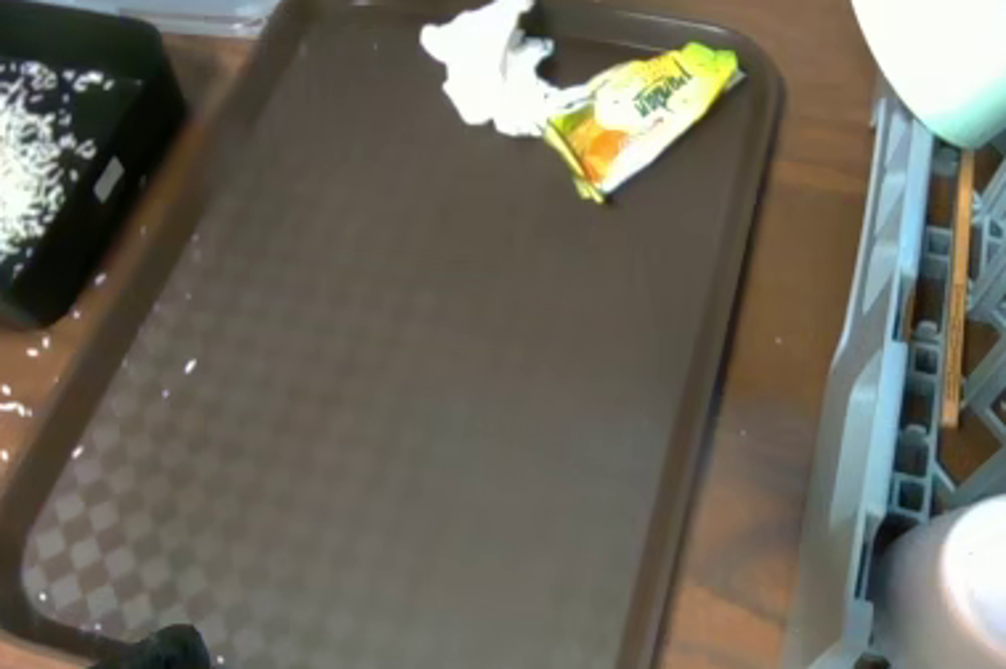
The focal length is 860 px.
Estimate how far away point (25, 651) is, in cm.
36.1
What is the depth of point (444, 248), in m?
0.44
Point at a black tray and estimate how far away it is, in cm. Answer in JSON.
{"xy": [359, 463], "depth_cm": 39.4}
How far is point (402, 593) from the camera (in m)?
0.37
